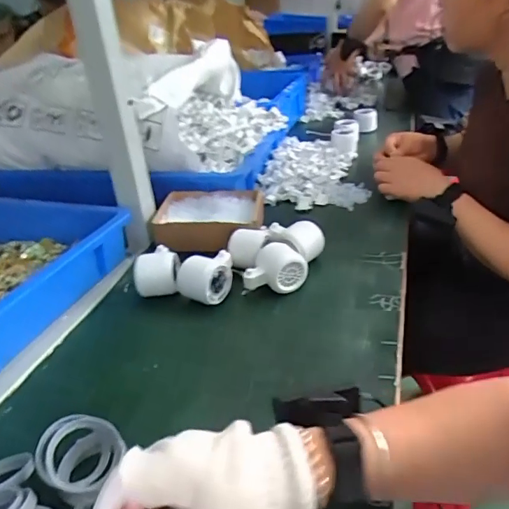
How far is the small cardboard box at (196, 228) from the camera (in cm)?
79.1
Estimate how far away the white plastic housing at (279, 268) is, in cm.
63.5
